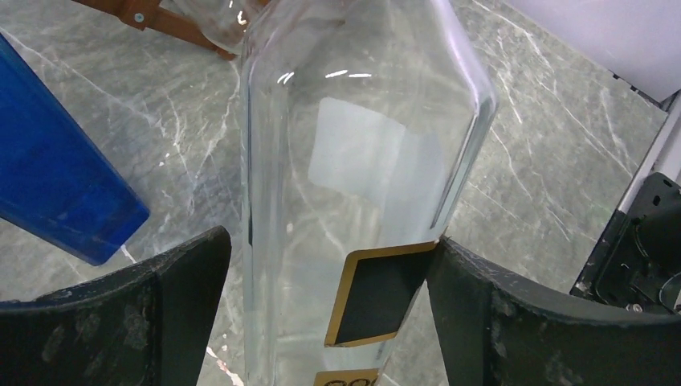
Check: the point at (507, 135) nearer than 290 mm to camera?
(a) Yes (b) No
(b) No

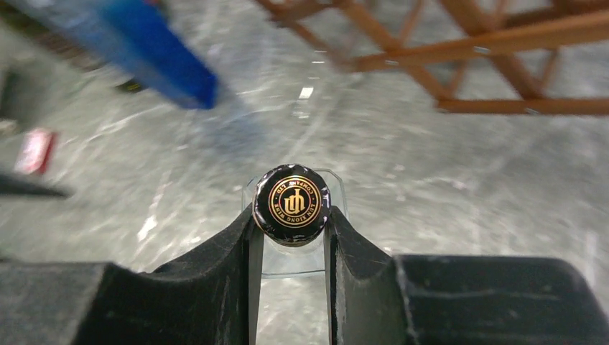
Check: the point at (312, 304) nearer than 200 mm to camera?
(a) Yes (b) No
(b) No

